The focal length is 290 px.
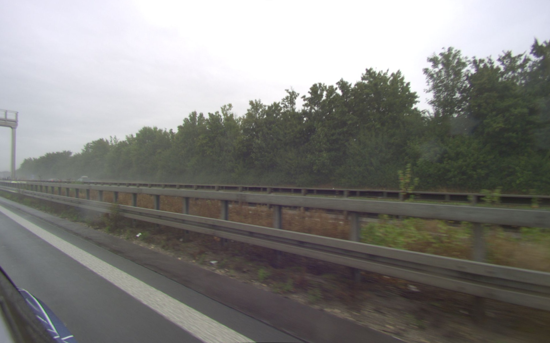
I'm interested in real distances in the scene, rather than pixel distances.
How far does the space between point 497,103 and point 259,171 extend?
26473 millimetres

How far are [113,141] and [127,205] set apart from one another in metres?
79.1

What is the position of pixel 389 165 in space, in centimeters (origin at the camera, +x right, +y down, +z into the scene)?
(1173, -49, 2819)

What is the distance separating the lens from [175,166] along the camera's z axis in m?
52.9

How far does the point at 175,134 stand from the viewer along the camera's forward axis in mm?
64293

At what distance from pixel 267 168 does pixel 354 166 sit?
1333cm

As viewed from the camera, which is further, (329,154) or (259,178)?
(259,178)

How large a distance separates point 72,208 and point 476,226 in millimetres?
14308

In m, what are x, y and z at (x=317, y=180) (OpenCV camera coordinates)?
(5.35, 1.09, 32.98)

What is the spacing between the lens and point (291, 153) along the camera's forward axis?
3613 centimetres

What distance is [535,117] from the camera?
21.7 metres

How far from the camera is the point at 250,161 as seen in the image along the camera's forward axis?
138ft

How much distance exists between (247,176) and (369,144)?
18699 mm

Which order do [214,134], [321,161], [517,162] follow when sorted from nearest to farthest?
[517,162]
[321,161]
[214,134]

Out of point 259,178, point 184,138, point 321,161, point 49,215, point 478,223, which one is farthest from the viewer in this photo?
point 184,138

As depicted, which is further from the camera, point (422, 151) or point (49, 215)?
point (422, 151)

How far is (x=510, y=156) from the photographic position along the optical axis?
23059mm

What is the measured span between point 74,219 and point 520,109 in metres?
28.5

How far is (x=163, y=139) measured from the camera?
64.2 m

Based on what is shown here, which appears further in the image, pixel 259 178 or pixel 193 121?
pixel 193 121

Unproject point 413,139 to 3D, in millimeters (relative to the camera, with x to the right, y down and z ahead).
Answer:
(13607, -2885, 27308)

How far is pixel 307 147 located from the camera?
1365 inches

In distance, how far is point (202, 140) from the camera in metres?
48.9
